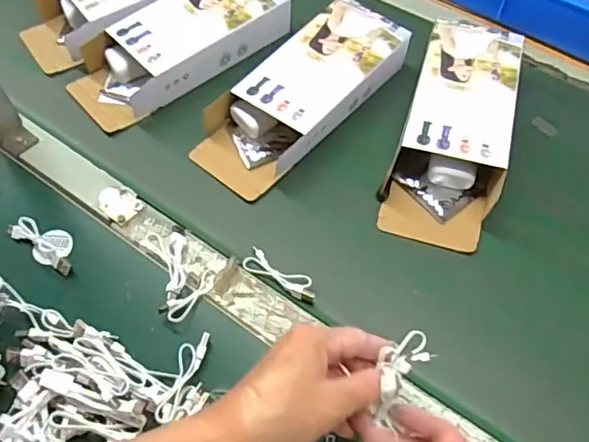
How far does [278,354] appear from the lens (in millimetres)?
340

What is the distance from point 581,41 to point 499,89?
0.141m

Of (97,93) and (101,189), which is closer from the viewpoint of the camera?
(101,189)

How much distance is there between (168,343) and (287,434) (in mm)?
174

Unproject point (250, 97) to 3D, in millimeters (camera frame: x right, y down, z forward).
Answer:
(-44, -123, 537)

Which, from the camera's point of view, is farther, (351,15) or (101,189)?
(351,15)

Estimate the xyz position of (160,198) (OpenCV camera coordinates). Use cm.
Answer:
(-13.2, -2.3, 54.0)

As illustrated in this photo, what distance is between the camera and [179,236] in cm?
50.1

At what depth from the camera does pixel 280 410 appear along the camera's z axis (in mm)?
313

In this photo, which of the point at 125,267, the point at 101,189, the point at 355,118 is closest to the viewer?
the point at 125,267

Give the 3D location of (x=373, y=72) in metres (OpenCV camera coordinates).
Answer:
(0.083, -0.155, 0.562)

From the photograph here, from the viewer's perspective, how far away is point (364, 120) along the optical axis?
1.932ft

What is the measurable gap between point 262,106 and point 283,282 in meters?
0.174

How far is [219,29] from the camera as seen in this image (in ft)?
1.933

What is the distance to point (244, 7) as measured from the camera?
60.7 centimetres

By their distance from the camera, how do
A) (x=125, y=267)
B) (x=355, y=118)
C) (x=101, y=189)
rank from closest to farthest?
(x=125, y=267), (x=101, y=189), (x=355, y=118)

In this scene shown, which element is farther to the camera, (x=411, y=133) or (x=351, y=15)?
(x=351, y=15)

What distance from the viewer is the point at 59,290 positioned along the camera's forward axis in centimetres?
48.3

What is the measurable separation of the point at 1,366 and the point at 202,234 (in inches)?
7.63

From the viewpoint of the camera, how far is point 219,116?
55.9 centimetres

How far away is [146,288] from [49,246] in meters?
0.094

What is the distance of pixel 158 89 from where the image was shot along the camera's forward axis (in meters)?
0.569

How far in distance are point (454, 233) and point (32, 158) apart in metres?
0.424
